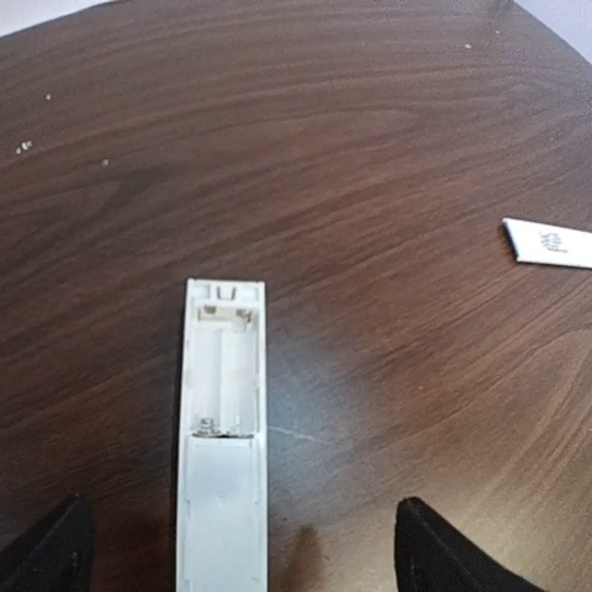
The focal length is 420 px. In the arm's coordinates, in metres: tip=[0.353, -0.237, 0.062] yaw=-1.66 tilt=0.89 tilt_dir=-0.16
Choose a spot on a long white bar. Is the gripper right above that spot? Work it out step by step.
Long white bar: at (222, 465)
Spot straight below the gripper: (236, 518)
Gap right in the image: about -0.005 m
Gap up in the image: about 0.018 m
Image right, in the arm's axes = (cos(yaw), sin(yaw)) = (cos(-1.66), sin(-1.66)) = (-0.089, -0.996)
Image up, in the arm's axes = (-sin(yaw), cos(yaw)) = (0.996, -0.089)
Move = gap right * image right + gap up * image up = -0.005 * (-0.089, -0.996) + 0.018 * (0.996, -0.089) = (0.018, 0.003) m
Goal = tip + move = (0.353, -0.237) + (0.018, 0.003) = (0.371, -0.234) m
Distance to move = sqrt(0.018^2 + 0.003^2) = 0.018 m
Lined up (within 0.02 m)? 0.018 < 0.02, so yes
